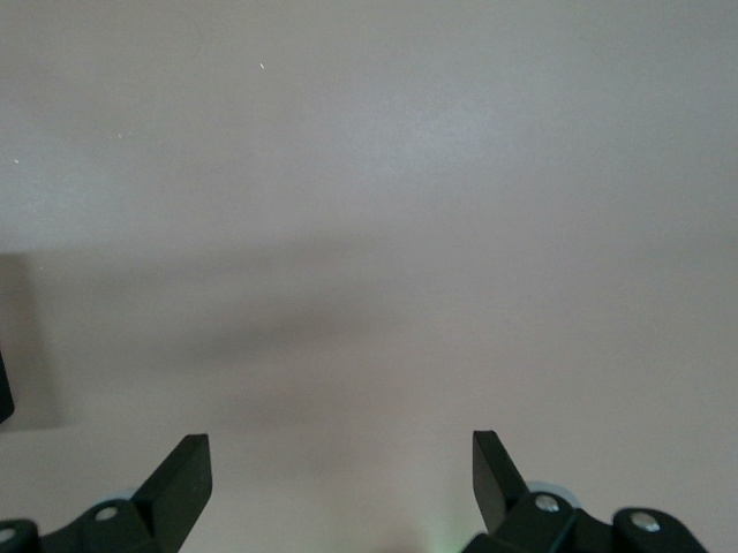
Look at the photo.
the point at 601,366 distance to camera (metres) = 0.625
lens-to-point at 468,452 distance (metres) = 0.653
d(the point at 290,161, the point at 145,221) (metres) = 0.204
estimated depth of the point at 145,221 (metres) = 0.574
the point at 122,396 / the point at 328,400 distance (metres) = 0.292
distance camera to the point at 290,161 (metres) = 0.560
the point at 328,400 depth (from camera) (metres) = 0.632
